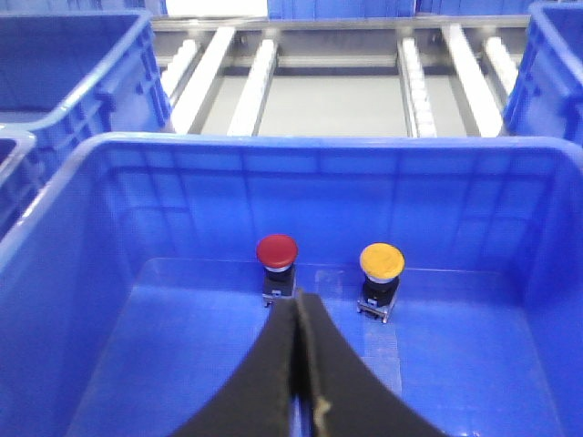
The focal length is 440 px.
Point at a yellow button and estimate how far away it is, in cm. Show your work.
Location: (381, 259)
Endpoints: (360, 261), (404, 261)
Size in the image = 404 − 360 = 44 px
Physical size ≈ 3.7 cm
Distance = focal length × physical size ÷ size in the image = 440 × 3.7 ÷ 44 = 37.0 cm
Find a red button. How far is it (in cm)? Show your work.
Location: (278, 248)
Endpoints: (256, 251), (297, 251)
Size in the image = 297 − 256 = 41 px
Physical size ≈ 3.7 cm
Distance = focal length × physical size ÷ size in the image = 440 × 3.7 ÷ 41 = 39.7 cm
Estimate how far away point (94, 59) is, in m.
0.678
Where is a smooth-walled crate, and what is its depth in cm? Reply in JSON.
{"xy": [132, 311], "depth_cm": 44.4}
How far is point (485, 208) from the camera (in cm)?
39.8
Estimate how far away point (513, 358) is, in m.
0.386
